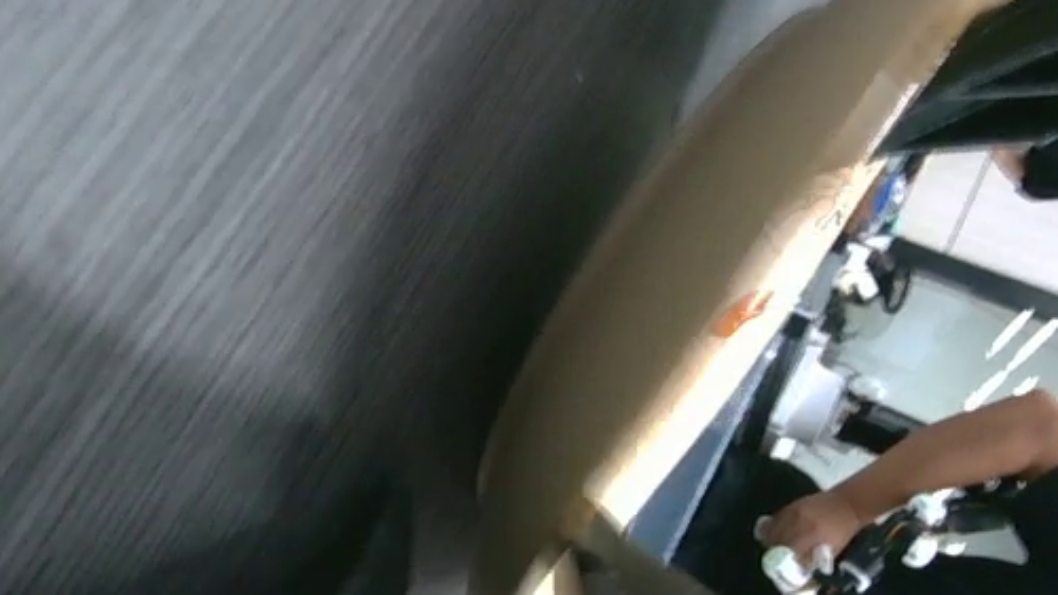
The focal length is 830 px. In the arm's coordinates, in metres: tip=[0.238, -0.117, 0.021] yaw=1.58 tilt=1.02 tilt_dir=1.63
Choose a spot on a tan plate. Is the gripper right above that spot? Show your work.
Tan plate: pixel (697, 272)
Going straight down, the gripper lands at: (414, 458)
Gap right in the image ≈ 0.020 m
Gap up in the image ≈ 0.046 m
Image right, in the arm's axes = (cos(yaw), sin(yaw)) = (cos(1.58), sin(1.58)) = (-0.009, 1.000)
Image up, in the arm's axes = (-sin(yaw), cos(yaw)) = (-1.000, -0.009)
Move = gap right · image right + gap up · image up = 0.020 · (-0.009, 1.000) + 0.046 · (-1.000, -0.009) = (-0.046, 0.020) m
Goal = tip + move = (0.238, -0.117) + (-0.046, 0.020) = (0.192, -0.097) m
Length of the move = √((-0.046)² + 0.020²) = 0.050 m
Lined up (within 0.02 m)? 0.050 ≥ 0.02, so no
